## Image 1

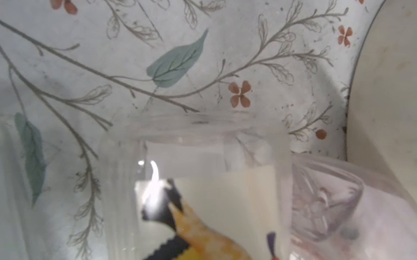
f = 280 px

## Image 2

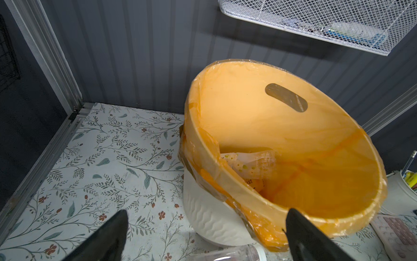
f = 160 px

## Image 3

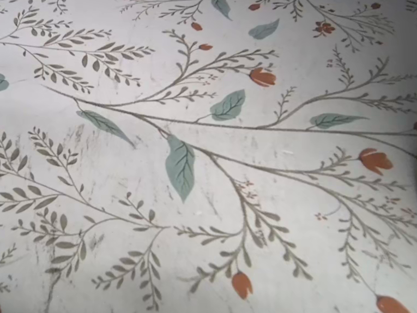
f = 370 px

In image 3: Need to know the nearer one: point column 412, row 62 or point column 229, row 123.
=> point column 229, row 123
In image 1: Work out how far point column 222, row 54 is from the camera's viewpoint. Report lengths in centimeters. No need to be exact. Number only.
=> 14
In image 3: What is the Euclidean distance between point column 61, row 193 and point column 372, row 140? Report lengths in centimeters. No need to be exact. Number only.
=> 17
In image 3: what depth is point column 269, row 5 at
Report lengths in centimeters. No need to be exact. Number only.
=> 31
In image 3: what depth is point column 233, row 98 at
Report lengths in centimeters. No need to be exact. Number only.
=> 24
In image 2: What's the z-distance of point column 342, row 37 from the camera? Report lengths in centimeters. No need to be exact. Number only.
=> 33
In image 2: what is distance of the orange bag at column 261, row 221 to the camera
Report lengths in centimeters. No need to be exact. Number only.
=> 16
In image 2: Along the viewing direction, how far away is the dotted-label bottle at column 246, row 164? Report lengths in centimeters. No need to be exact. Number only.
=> 38
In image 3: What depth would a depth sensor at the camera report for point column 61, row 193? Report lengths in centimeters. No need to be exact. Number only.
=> 17
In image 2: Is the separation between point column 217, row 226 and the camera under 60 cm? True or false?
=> True.
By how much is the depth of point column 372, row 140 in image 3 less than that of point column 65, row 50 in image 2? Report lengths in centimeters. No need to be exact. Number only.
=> 21
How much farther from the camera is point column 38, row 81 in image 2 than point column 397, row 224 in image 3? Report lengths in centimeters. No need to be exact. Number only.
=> 22
